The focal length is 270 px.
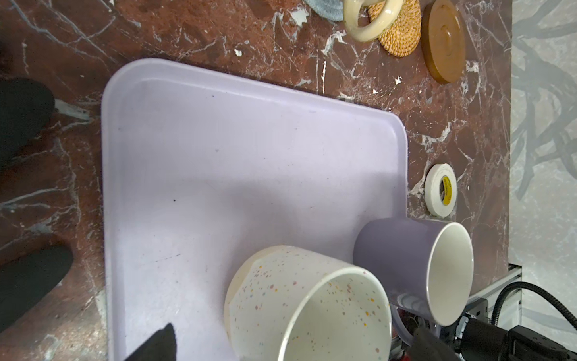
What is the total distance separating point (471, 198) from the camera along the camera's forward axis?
0.466 metres

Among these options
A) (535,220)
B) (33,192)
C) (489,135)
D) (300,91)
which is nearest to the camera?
(33,192)

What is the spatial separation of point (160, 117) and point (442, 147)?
0.391 meters

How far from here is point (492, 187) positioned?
516 mm

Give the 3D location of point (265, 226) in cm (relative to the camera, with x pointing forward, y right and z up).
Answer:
(23.1, -2.0, -3.8)

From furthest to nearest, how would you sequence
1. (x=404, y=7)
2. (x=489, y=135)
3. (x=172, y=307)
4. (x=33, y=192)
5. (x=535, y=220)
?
(x=535, y=220)
(x=489, y=135)
(x=404, y=7)
(x=172, y=307)
(x=33, y=192)

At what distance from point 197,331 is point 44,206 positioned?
0.123 metres

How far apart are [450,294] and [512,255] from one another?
522 millimetres

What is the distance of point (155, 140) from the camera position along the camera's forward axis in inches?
7.23

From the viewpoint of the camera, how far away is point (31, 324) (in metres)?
0.150

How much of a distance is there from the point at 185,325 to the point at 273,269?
0.267 feet

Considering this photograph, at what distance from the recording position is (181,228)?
0.631ft

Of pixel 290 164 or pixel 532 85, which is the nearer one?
pixel 290 164

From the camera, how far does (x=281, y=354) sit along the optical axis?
5.25 inches

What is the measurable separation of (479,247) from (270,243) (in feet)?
1.463

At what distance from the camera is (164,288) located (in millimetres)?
185

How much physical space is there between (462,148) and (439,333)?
276 mm

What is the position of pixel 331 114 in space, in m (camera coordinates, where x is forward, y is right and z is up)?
(0.275, 0.044, 0.062)

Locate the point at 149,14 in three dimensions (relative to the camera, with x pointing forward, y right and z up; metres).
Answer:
(0.187, -0.094, 0.104)

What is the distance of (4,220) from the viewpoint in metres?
0.145

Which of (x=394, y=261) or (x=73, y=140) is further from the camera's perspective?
(x=394, y=261)

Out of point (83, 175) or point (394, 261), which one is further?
point (394, 261)

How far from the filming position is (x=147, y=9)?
0.186 meters
